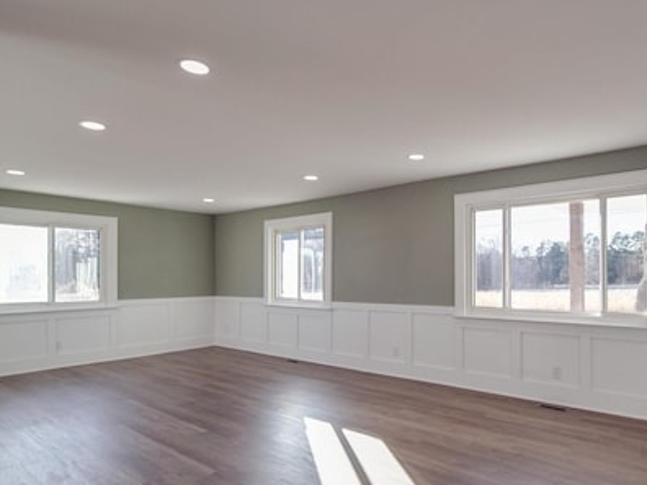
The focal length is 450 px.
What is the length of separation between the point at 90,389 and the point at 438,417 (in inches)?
159

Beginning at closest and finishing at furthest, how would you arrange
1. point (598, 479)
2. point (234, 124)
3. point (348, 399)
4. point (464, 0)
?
point (464, 0) → point (598, 479) → point (234, 124) → point (348, 399)

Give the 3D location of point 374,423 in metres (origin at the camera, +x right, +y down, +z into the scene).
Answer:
(0.46, 1.58, 3.74)

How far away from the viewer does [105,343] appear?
7491 mm

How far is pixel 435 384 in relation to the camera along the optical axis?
5013 mm

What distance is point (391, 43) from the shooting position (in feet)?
7.54

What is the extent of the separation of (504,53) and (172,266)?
7.18 metres

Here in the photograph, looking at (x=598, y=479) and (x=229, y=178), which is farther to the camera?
(x=229, y=178)

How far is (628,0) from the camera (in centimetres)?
176

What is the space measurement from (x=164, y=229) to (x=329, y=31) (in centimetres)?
668

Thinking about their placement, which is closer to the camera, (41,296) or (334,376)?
(334,376)

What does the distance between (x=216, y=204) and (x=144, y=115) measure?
4.19 meters

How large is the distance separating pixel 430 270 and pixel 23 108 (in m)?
3.95

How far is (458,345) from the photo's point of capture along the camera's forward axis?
193 inches

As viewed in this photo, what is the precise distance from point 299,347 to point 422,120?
180 inches

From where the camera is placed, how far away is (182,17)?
7.42ft

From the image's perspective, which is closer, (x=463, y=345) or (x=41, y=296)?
(x=463, y=345)

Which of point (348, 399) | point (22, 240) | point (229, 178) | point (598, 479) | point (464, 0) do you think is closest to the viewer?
point (464, 0)

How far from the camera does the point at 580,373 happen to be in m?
3.85

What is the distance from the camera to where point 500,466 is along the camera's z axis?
2.75 m

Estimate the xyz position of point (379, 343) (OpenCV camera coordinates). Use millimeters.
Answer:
(777, 1359, 5798)

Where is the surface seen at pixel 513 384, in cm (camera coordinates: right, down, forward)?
(202, 151, 435)

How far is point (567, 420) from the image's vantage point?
3532mm
